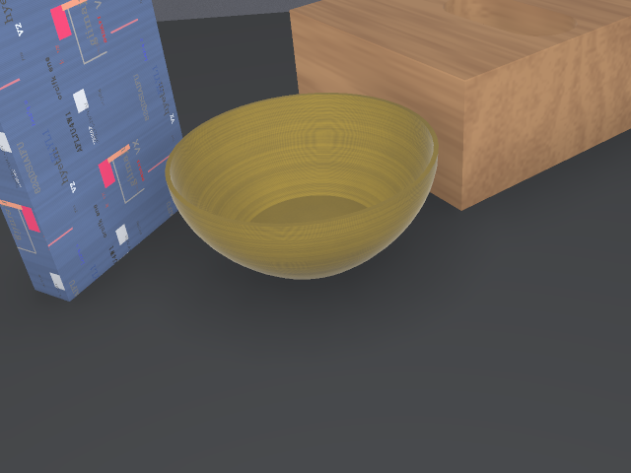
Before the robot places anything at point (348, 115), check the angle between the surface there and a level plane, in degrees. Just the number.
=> 77
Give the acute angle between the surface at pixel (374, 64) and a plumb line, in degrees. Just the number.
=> 0
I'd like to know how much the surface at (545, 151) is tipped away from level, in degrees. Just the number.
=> 90
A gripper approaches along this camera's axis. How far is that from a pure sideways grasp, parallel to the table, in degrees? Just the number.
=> 35
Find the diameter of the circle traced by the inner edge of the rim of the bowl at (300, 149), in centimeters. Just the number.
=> 11.6
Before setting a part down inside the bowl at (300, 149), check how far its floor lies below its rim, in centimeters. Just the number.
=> 4.5
